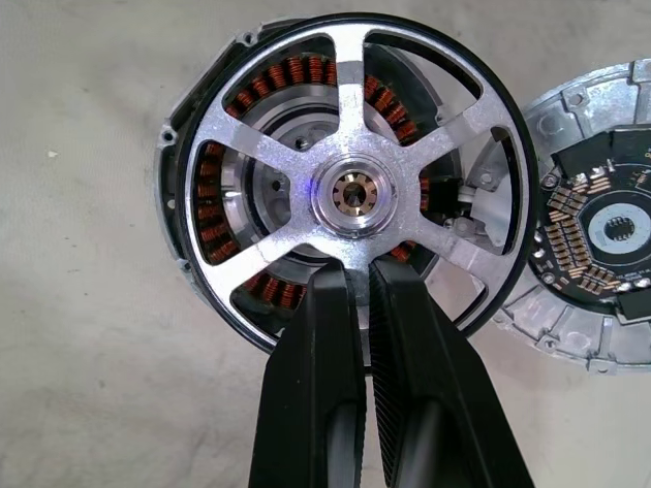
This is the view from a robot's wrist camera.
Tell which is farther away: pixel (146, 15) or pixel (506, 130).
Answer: pixel (146, 15)
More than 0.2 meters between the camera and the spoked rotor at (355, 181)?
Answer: no
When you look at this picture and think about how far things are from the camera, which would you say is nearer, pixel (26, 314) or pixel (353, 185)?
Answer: pixel (353, 185)
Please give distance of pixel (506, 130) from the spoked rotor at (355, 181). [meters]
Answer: 0.040 meters
